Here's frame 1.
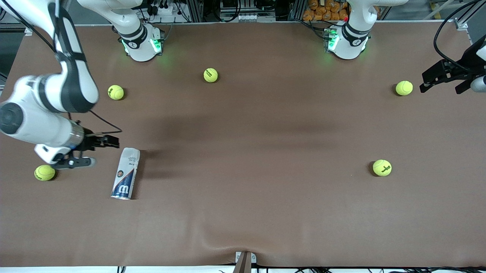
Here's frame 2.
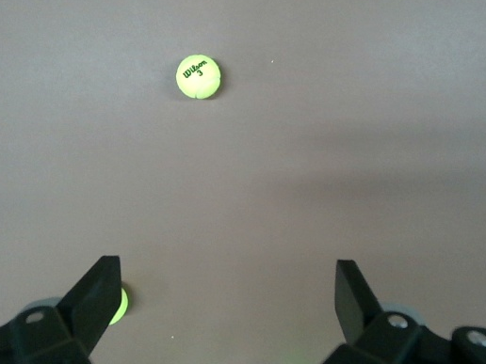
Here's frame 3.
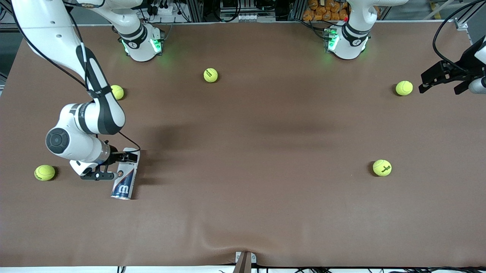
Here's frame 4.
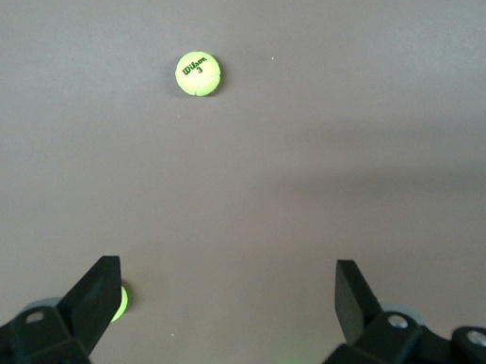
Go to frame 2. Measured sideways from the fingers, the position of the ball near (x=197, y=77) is 7.1 centimeters left.
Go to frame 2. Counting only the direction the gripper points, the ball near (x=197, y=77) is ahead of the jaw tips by 39.7 centimeters.
